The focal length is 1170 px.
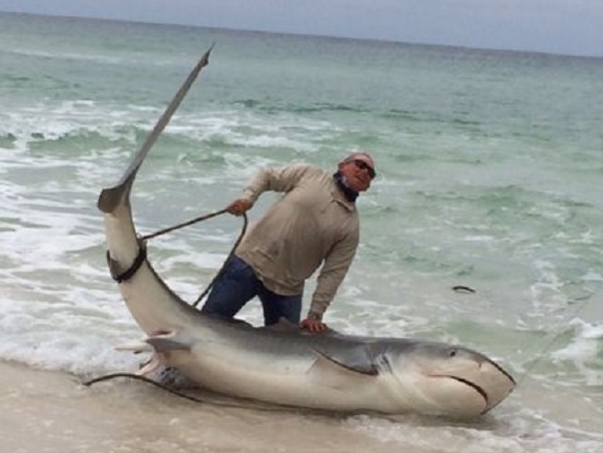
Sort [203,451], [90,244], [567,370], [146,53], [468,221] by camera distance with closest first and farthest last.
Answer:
[203,451], [567,370], [90,244], [468,221], [146,53]

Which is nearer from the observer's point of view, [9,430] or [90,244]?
[9,430]

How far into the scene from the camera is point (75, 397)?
718 centimetres

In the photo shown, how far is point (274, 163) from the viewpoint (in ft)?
68.1

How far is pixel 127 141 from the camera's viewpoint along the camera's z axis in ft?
71.9

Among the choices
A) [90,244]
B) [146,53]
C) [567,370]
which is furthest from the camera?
[146,53]

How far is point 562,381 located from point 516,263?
452cm

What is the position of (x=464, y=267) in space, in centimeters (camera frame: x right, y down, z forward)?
(176, 45, 1261)

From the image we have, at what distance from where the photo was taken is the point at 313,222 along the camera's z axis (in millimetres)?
7087

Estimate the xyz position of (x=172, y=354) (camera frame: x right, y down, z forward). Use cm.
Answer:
(-79, 78, 711)

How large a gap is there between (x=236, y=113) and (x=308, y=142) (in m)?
6.81

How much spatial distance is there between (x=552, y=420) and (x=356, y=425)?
1489 millimetres

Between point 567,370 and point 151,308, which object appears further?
point 567,370

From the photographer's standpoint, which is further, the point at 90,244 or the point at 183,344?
the point at 90,244

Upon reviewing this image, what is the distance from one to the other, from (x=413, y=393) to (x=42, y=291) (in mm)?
4028

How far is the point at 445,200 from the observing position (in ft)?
57.1

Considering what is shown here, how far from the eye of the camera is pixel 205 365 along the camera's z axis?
714 cm

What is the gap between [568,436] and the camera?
734cm

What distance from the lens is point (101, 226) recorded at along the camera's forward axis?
12892mm

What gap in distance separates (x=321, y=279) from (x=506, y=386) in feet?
4.29

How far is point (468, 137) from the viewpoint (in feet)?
95.2

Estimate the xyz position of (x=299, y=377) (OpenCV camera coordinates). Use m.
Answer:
(-0.02, 0.92, 7.07)

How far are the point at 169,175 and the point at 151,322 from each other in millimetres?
10941
